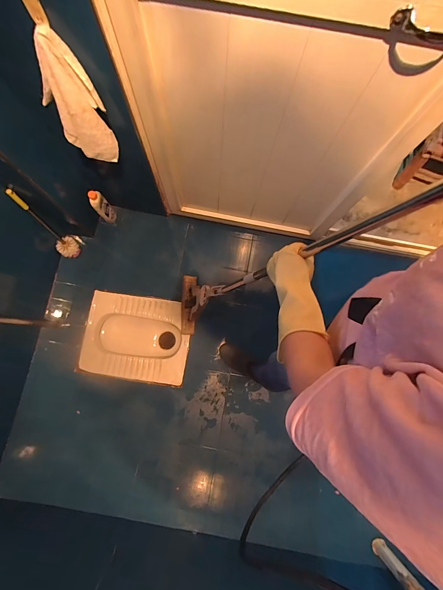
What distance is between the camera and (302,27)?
0.51 m

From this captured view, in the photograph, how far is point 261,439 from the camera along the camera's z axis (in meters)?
1.21

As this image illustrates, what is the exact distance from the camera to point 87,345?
1305 millimetres

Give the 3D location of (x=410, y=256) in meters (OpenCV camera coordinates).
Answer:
(0.938, -0.193, 1.387)

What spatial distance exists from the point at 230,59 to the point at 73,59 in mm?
362

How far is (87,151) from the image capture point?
847mm

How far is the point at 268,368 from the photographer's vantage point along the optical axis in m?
1.00

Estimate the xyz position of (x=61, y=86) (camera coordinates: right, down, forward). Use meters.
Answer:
(-0.379, -0.496, 0.665)

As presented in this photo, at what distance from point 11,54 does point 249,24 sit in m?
0.65

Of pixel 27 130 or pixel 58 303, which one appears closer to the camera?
pixel 27 130

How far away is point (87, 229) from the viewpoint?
4.413 ft

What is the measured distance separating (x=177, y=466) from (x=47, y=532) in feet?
2.06

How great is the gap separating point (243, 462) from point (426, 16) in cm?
140.7

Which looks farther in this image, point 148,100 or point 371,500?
point 148,100

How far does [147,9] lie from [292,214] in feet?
2.77

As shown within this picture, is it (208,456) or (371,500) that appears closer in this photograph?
(371,500)

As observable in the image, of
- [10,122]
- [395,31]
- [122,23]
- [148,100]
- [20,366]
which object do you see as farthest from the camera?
[20,366]

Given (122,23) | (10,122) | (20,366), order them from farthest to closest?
(20,366) > (10,122) > (122,23)

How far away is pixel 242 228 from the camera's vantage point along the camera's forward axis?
1.40 meters

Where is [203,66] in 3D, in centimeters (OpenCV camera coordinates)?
(-4.3, -52.7, 64.5)

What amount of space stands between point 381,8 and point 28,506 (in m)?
1.95

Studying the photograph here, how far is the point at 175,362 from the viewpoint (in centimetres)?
129.9

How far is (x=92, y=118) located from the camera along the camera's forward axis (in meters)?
0.75
